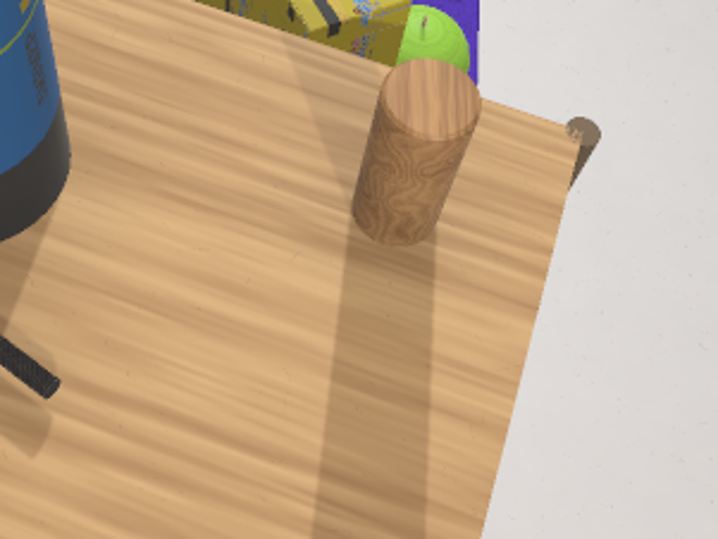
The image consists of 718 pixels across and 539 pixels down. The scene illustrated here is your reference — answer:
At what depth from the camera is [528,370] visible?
56.74 inches

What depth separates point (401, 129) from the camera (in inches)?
12.21

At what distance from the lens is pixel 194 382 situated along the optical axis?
1.108 ft

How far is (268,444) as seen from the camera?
0.33 m

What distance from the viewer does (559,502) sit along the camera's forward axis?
136.3 centimetres

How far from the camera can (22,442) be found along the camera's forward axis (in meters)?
0.32

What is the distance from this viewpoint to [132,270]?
13.89 inches

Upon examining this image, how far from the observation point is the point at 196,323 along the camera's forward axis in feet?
1.14

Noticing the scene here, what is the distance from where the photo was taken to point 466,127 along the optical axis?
312 mm
